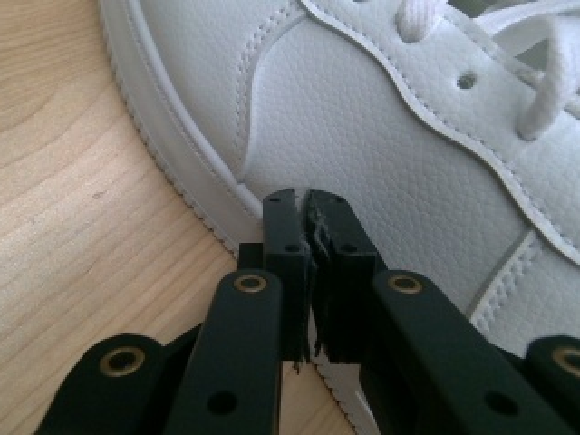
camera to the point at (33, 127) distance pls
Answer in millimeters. 117mm
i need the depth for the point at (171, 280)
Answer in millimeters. 126mm
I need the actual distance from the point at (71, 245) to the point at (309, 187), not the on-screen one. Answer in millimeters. 73mm
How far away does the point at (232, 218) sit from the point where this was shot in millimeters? 121mm
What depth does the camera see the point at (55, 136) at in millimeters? 119mm
